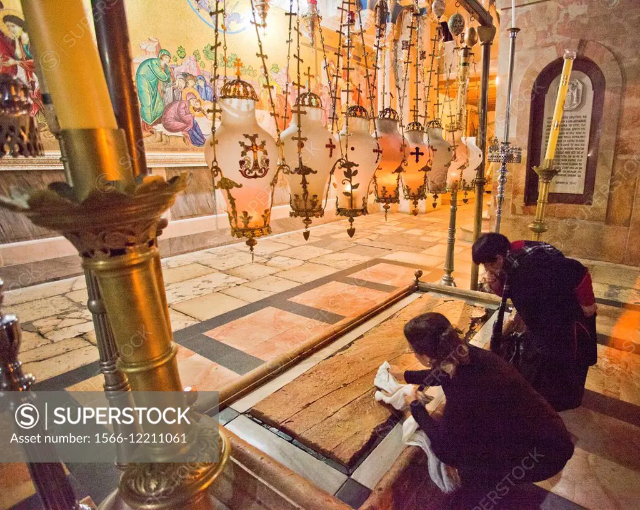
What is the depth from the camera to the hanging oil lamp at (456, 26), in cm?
247.1
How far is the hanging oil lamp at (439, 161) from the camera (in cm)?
173.4
